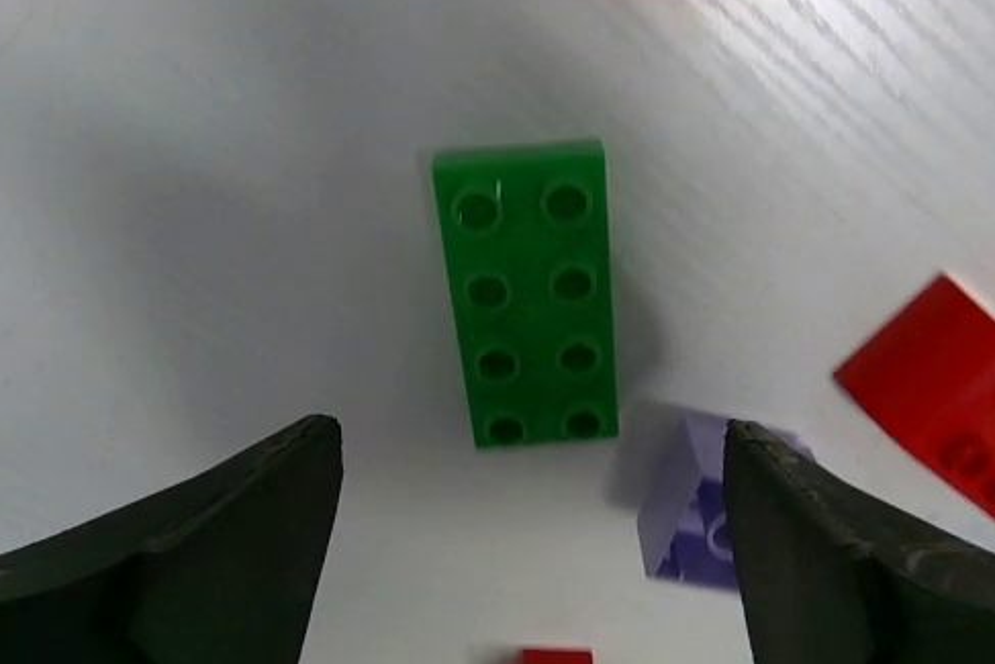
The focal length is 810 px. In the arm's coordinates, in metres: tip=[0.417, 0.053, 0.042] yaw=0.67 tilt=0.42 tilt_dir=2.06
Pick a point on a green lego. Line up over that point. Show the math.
Green lego: at (524, 211)
Going straight down, the gripper lands at: (524, 389)
Error right in the picture ≈ 0.001 m
Error up in the picture ≈ 0.038 m
Picture right, in the arm's axes = (cos(yaw), sin(yaw)) = (cos(0.67), sin(0.67)) = (0.784, 0.621)
Picture up, in the arm's axes = (-sin(yaw), cos(yaw)) = (-0.621, 0.784)
Move = error right × picture right + error up × picture up = 0.001 × (0.784, 0.621) + 0.038 × (-0.621, 0.784) = (-0.023, 0.030) m
New position = tip + move = (0.417, 0.053) + (-0.023, 0.030) = (0.394, 0.083) m
Length of the move = √((-0.023)² + 0.030²) = 0.038 m
Lined up to begin with (within 0.02 m)? 0.038 ≥ 0.02, so no
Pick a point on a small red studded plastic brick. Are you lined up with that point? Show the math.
Small red studded plastic brick: at (951, 385)
Going straight down, the gripper lands at: (524, 389)
Error right in the picture ≈ 0.087 m
Error up in the picture ≈ 0.000 m
Picture right, in the arm's axes = (cos(yaw), sin(yaw)) = (cos(0.67), sin(0.67)) = (0.784, 0.621)
Picture up, in the arm's axes = (-sin(yaw), cos(yaw)) = (-0.621, 0.784)
Move = error right × picture right + error up × picture up = 0.087 × (0.784, 0.621) + 0.000 × (-0.621, 0.784) = (0.068, 0.054) m
New position = tip + move = (0.417, 0.053) + (0.068, 0.054) = (0.485, 0.107) m
Length of the move = √(0.068² + 0.054²) = 0.087 m
Lined up (within 0.02 m)? 0.087 ≥ 0.02, so no
